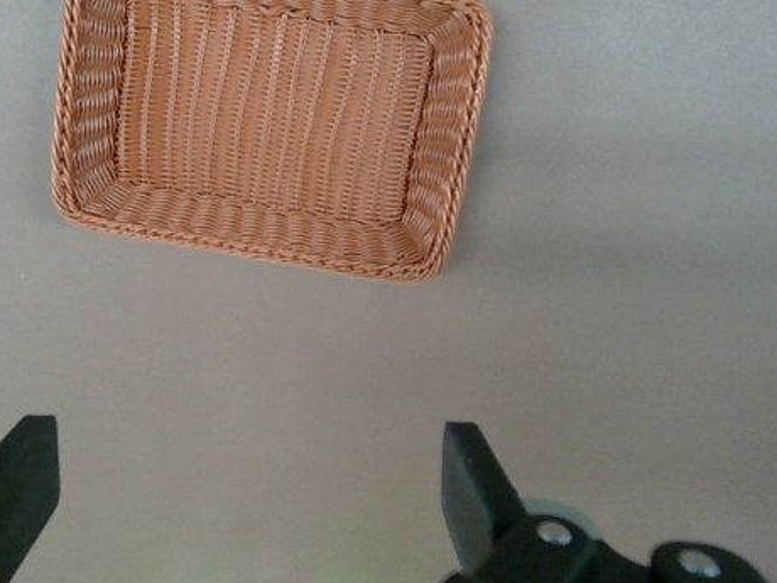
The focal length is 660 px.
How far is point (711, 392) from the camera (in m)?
0.637
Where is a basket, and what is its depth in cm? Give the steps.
Pixel: (262, 105)
Edge pixels: (59, 71), (473, 143)
Span in the image = sqrt((473 - 59)^2 + (143 - 71)^2) = 420 px
Physical span: about 34.6 cm
Distance from the camera = focal length * physical span / span in the image = 660 * 34.6 / 420 = 54.4 cm
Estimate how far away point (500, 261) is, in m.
0.619
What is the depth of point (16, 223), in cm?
62.9
